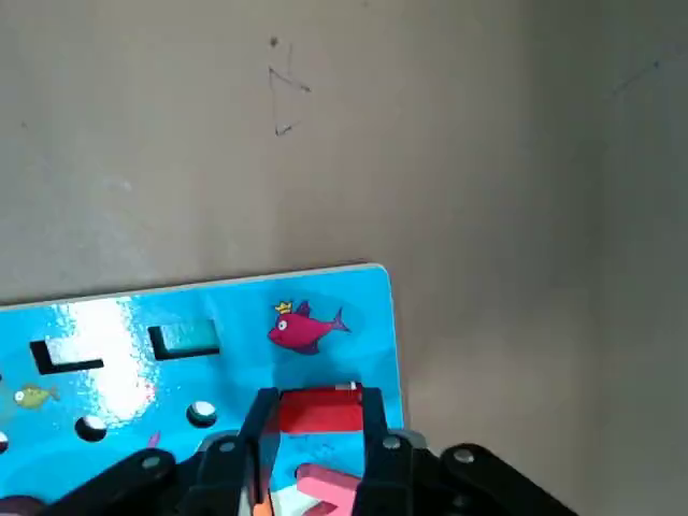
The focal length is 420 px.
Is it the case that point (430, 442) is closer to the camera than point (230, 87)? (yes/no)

no

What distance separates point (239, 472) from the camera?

I'd estimate 3.8 inches.

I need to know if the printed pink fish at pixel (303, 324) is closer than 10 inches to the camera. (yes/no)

yes

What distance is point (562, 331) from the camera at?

I'd estimate 6.8 inches.

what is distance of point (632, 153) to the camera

It's 6.2 inches away.

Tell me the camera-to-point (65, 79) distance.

I'd estimate 5.5 inches.

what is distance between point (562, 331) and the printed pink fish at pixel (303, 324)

Just about 4.2 inches.

